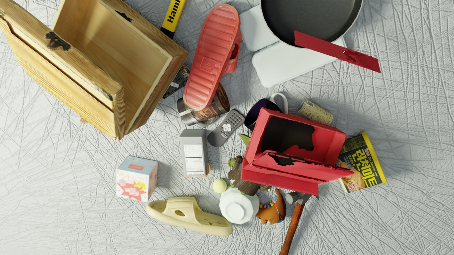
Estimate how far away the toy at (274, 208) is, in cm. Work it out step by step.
Edges: (275, 188), (275, 223)
Physical span ≈ 10.0 cm
Span in the image = 223 - 188 = 35 px
Focal length ≈ 330 px
Distance = focal length * physical span / span in the image = 330 * 10.0 / 35 = 94.3 cm
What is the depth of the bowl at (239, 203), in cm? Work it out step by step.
Edges: (219, 205), (259, 205)
Physical span ≈ 11.3 cm
Span in the image = 259 - 219 = 40 px
Distance = focal length * physical span / span in the image = 330 * 11.3 / 40 = 93.2 cm
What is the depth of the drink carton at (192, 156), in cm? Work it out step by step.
Edges: (192, 129), (196, 177)
Physical span ≈ 13.0 cm
Span in the image = sqrt((196 - 192)^2 + (177 - 129)^2) = 48 px
Distance = focal length * physical span / span in the image = 330 * 13.0 / 48 = 89.4 cm
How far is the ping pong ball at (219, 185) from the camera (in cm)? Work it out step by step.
Edges: (212, 185), (227, 185)
Physical span ≈ 4.3 cm
Span in the image = 227 - 212 = 15 px
Distance = focal length * physical span / span in the image = 330 * 4.3 / 15 = 94.6 cm
